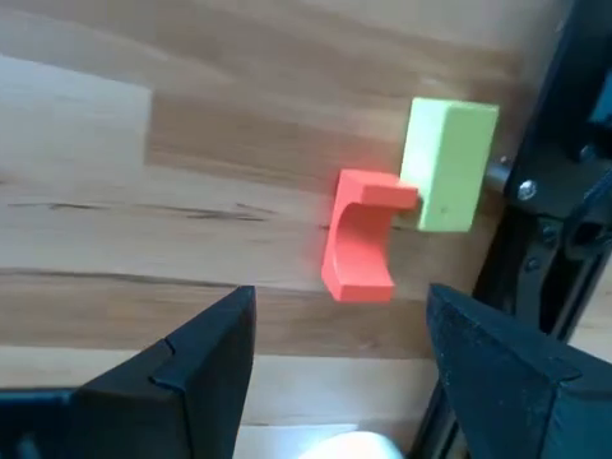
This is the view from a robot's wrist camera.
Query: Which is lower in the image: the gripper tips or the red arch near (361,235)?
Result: The gripper tips.
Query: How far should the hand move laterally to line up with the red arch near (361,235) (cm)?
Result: Right: 2cm.
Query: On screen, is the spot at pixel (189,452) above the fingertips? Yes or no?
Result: No.
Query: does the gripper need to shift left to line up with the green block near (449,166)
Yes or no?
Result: No.
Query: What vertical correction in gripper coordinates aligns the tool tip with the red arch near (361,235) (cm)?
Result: Down: 2cm.
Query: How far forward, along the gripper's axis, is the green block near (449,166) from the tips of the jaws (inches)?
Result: 4in.
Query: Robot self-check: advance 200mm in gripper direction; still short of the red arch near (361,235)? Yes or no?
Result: No.
